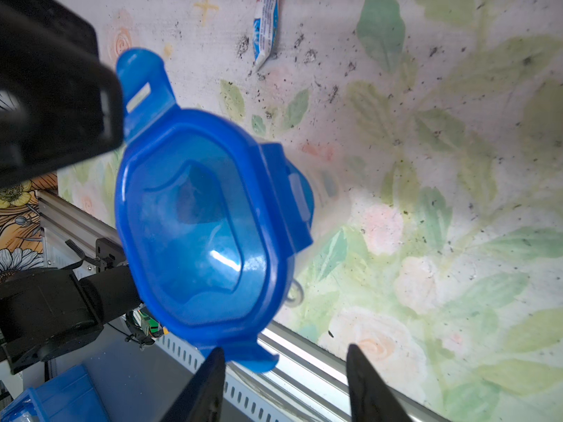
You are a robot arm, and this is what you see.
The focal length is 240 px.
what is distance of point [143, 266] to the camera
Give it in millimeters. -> 113 mm, roughly.
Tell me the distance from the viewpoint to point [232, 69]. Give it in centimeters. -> Roughly 23.7 cm.
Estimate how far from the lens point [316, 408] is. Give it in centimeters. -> The camera is 25.4 cm from point [316, 408].
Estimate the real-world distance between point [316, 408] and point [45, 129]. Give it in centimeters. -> roughly 31.3 cm
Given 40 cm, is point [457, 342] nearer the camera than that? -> yep
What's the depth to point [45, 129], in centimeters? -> I'd say 5.0 cm.
